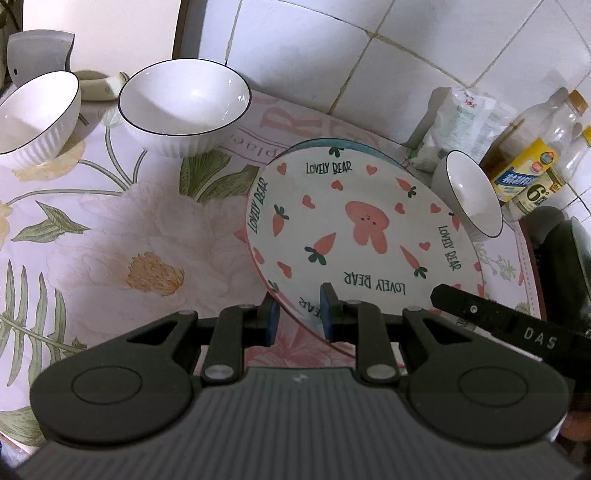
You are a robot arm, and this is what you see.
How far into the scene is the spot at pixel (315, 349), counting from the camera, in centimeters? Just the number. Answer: 20.2
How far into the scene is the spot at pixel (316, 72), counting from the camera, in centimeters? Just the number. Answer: 30.1
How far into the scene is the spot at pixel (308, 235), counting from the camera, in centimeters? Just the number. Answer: 19.5
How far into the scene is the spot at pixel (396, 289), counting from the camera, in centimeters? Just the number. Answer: 19.1
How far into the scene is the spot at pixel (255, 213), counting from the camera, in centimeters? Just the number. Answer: 17.3
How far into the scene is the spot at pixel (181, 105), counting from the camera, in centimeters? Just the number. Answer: 25.2
